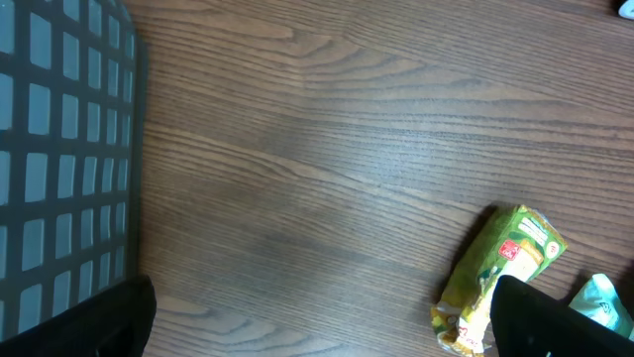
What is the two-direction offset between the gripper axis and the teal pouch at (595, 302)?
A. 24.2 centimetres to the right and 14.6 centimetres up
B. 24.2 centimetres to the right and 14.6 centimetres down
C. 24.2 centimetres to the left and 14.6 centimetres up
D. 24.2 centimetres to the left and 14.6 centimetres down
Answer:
B.
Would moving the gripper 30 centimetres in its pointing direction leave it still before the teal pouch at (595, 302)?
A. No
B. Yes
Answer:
A.
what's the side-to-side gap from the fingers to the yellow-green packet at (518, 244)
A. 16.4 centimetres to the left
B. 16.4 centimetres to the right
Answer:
B.
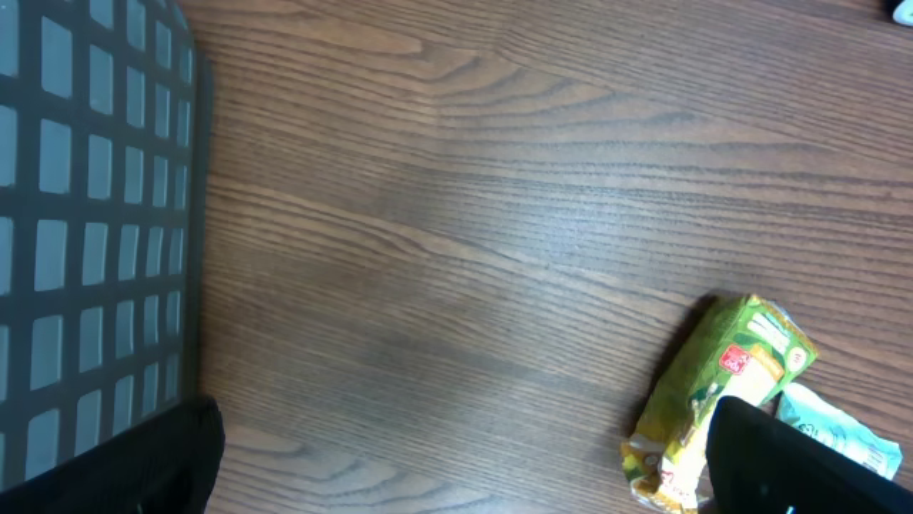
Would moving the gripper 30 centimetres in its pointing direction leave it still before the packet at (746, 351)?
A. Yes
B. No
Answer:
B.
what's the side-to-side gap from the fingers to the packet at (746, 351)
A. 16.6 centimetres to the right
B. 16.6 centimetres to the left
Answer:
A.
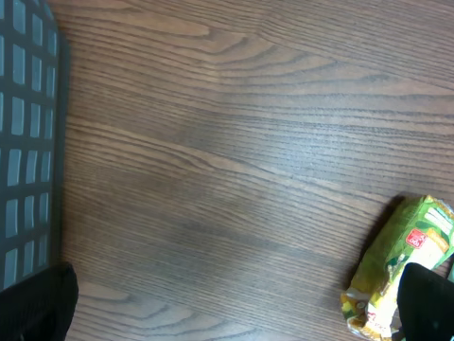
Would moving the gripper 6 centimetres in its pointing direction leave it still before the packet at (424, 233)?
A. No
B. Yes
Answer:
B.
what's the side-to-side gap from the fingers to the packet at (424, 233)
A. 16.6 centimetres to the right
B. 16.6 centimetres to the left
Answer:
A.
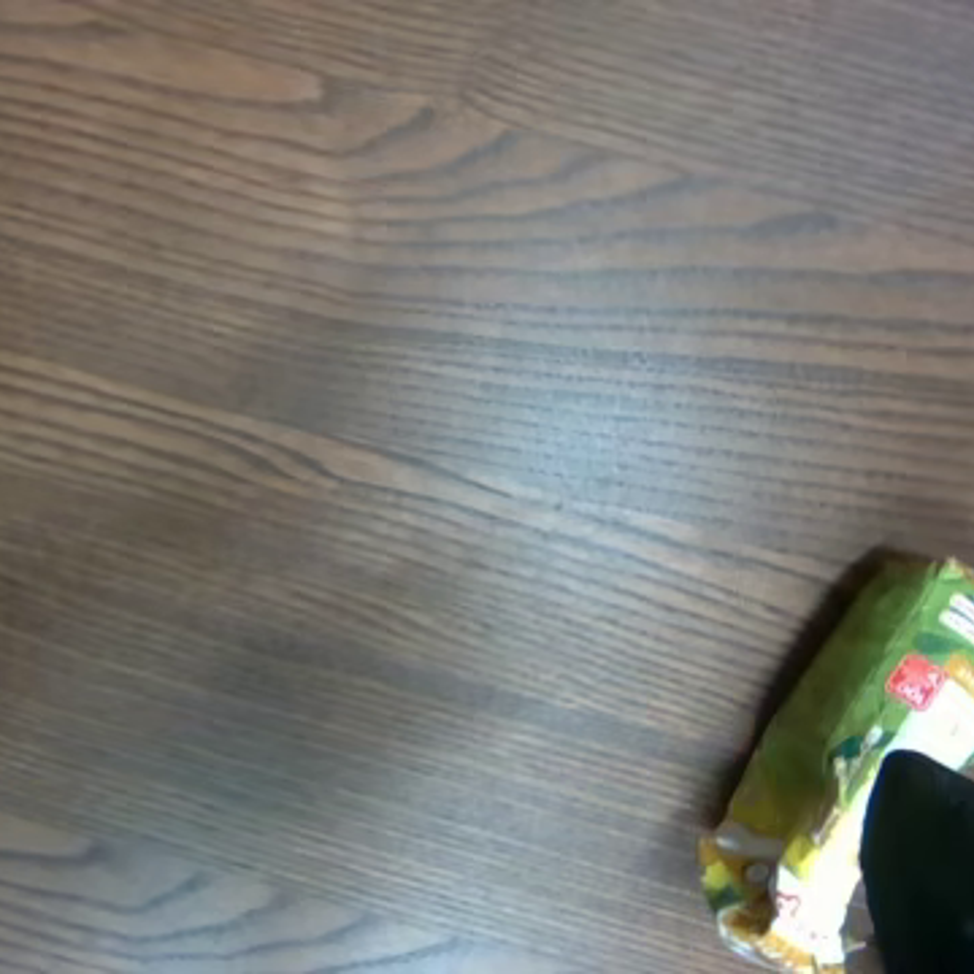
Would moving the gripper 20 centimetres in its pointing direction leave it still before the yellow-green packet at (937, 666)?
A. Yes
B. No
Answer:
B.
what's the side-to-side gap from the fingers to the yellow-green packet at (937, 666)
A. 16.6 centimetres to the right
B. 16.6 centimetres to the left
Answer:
A.
